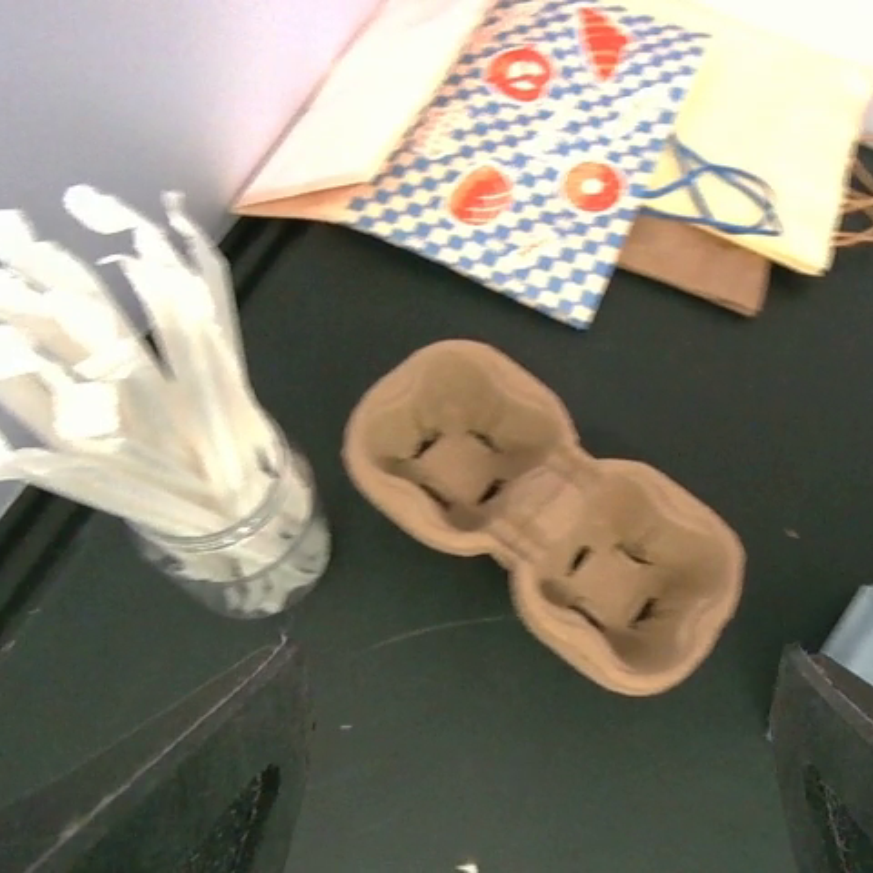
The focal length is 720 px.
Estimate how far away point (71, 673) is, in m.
0.342
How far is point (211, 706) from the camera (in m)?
0.072
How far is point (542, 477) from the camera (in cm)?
36.4
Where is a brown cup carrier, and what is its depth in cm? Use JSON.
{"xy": [462, 450], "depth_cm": 40.9}
